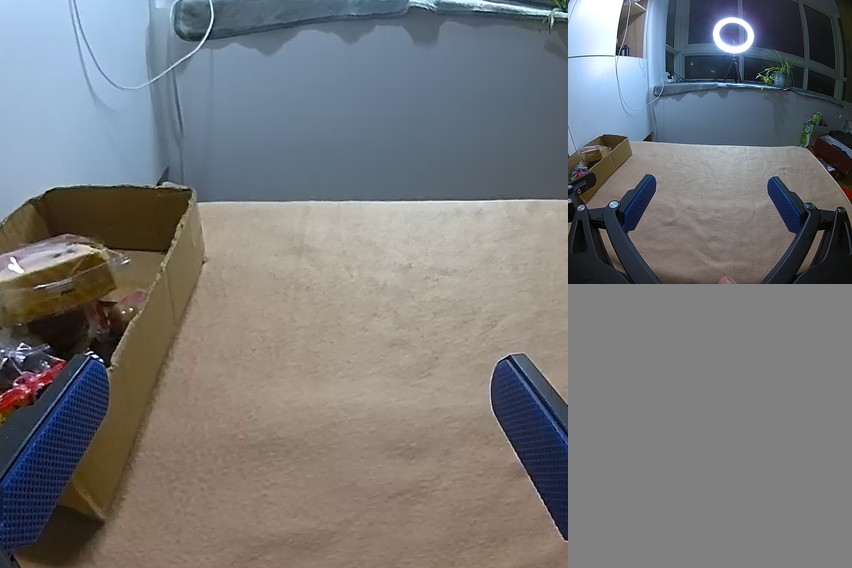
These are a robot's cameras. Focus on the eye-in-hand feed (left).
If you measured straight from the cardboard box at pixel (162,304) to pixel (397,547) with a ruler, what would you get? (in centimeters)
19.7
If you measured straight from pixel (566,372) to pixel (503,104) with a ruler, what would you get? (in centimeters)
68.6
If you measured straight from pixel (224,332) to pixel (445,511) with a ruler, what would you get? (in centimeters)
19.0
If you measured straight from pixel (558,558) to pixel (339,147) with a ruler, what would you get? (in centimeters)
78.0
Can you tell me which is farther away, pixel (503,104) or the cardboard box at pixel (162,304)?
pixel (503,104)
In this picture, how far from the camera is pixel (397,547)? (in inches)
7.5
